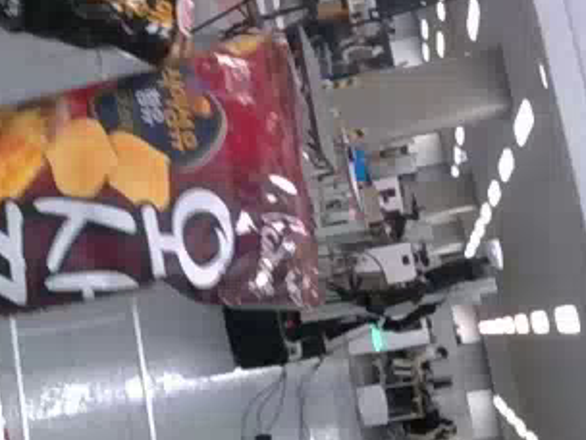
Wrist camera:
The range from the camera to the point at (x=137, y=163) is 37 centimeters.
The distance from the camera to the point at (x=257, y=344) is 425 centimeters.
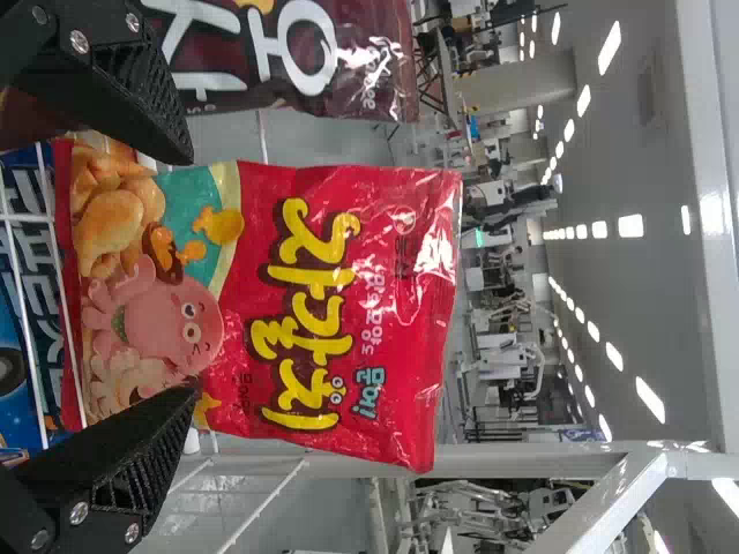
The range from the camera to the point at (x=39, y=217) is 25 centimeters.
The distance from the camera to the point at (x=315, y=312) is 24 centimeters.
